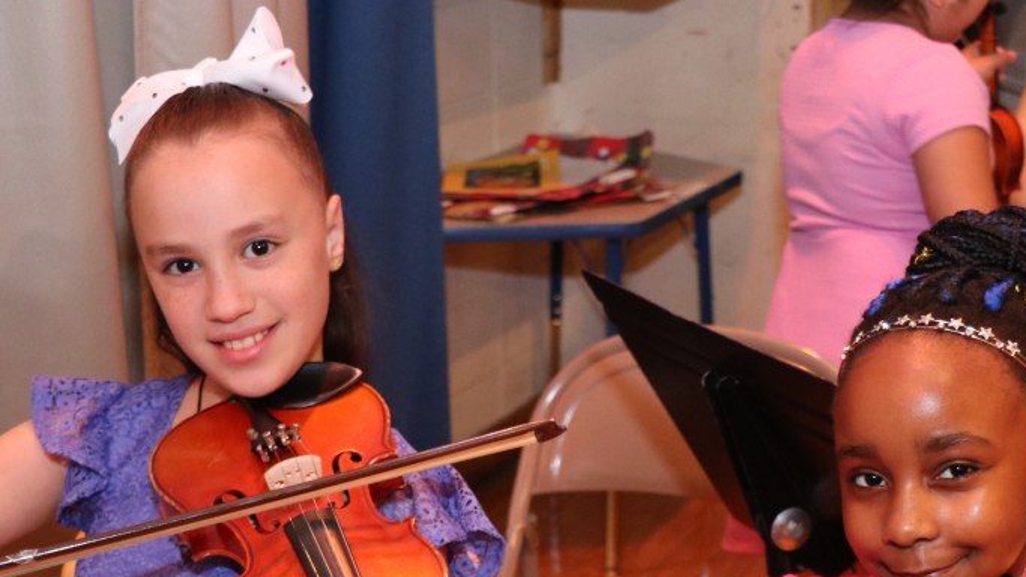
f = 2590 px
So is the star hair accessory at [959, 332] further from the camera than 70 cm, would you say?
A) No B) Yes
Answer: B) Yes
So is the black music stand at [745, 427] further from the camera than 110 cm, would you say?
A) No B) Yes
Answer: B) Yes
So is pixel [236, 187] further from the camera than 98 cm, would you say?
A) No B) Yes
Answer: B) Yes
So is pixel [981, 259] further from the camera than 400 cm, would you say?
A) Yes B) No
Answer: B) No
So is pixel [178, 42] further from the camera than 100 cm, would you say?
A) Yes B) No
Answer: A) Yes
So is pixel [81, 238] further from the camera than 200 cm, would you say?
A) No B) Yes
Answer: B) Yes
